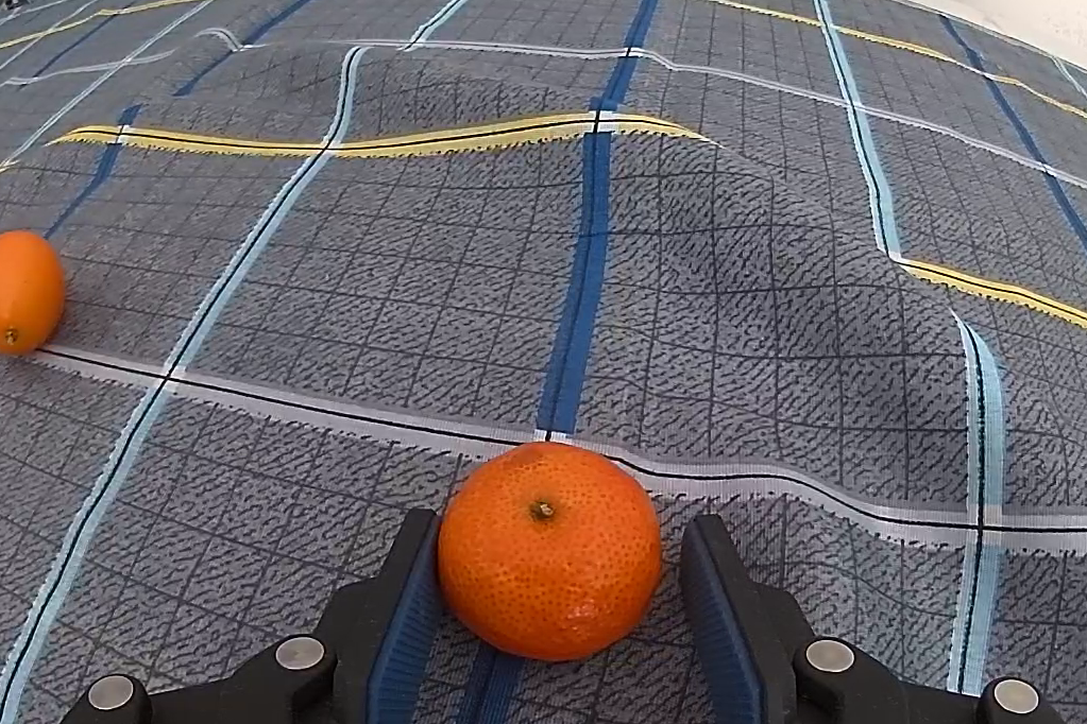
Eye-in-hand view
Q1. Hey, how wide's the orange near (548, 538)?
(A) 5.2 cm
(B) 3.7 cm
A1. (B)

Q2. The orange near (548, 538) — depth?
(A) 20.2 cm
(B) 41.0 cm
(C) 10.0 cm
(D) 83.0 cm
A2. (C)

